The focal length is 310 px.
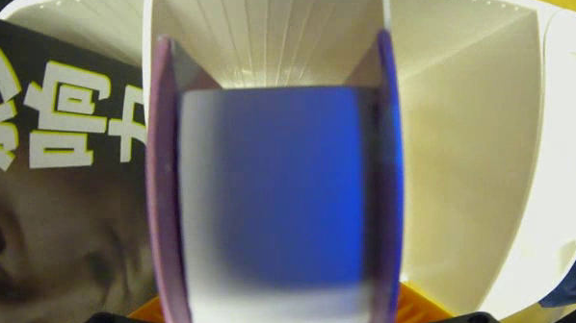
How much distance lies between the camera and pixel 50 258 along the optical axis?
0.296 ft

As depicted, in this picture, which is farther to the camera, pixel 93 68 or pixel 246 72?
pixel 246 72

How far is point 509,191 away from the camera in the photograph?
0.14 metres

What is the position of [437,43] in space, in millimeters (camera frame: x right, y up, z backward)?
(90, 77, -156)

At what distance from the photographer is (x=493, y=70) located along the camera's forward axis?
0.14m

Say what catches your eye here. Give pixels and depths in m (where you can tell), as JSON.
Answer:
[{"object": "thick purple-covered book", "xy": [276, 186]}, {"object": "white bookshelf", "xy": [472, 137], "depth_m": 0.172}, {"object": "black book", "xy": [11, 176]}]

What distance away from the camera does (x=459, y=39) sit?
148 mm

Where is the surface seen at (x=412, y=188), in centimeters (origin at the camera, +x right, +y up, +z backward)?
(11.5, -3.1, -26.9)

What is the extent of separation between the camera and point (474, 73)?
0.520ft

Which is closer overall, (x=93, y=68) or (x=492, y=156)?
(x=93, y=68)

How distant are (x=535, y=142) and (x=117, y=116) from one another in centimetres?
20.4

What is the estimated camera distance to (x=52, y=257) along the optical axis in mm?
92

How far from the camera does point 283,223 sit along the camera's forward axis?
0.07 metres

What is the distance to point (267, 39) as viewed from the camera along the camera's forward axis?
0.479 ft

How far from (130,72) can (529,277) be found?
0.30 metres

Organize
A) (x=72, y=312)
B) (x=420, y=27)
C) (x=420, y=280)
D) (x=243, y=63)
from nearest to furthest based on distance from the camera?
(x=72, y=312), (x=420, y=27), (x=243, y=63), (x=420, y=280)
